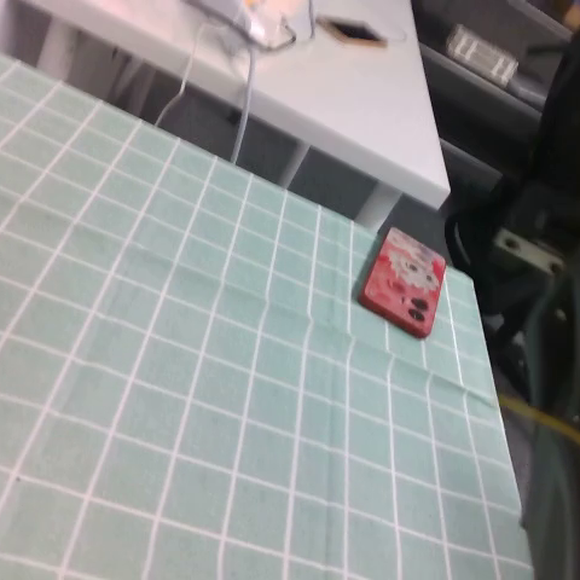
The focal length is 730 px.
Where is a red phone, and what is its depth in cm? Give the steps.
Location: (404, 282)
Edges: (370, 266), (439, 298)
Span in pixels = sqrt((439 - 370)**2 + (298 - 266)**2) = 76 px
Real span ~ 7.8 cm
Depth = focal length * real span / span in pixels = 730 * 7.8 / 76 = 74.9 cm
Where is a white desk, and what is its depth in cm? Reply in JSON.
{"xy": [351, 85], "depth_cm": 110.5}
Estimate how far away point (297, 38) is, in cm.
112.5
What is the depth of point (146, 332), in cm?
50.3
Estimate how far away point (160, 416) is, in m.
0.456
